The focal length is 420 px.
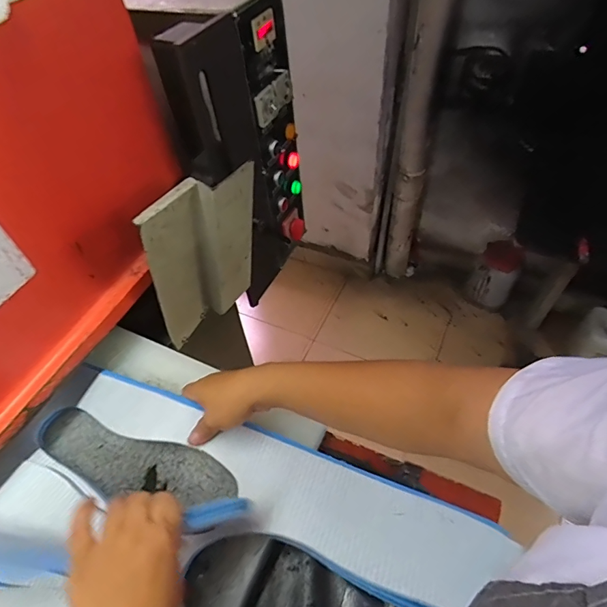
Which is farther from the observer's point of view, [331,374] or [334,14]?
[334,14]

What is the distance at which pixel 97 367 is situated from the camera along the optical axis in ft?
1.94

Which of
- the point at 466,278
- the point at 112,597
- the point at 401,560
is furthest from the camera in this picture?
the point at 466,278

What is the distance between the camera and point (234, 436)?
1.655 ft

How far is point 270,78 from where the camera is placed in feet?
2.13

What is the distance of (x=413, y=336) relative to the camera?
1839mm

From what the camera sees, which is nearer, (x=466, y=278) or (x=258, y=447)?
(x=258, y=447)

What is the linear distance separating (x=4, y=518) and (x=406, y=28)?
1.47 meters

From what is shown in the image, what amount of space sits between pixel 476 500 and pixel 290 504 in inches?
8.32

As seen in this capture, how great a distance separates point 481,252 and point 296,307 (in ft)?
2.82

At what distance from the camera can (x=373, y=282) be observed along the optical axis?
2023mm

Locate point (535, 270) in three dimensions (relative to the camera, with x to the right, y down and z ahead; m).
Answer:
(0.919, -0.133, 1.702)

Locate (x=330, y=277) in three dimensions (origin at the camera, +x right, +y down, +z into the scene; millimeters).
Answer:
(129, -127, 2030)

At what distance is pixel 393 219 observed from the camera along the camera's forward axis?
5.787 feet

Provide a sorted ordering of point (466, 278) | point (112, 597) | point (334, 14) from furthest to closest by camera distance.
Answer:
point (466, 278) > point (334, 14) > point (112, 597)

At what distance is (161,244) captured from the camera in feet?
1.72

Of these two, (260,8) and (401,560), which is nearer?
(401,560)

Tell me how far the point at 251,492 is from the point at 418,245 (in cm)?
174.8

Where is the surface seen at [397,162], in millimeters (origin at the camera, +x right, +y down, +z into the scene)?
(338, -508, 1519)

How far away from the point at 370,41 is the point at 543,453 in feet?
4.02

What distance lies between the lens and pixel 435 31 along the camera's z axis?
114.2 centimetres

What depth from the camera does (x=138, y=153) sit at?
54.0cm

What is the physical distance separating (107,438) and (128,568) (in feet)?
0.82
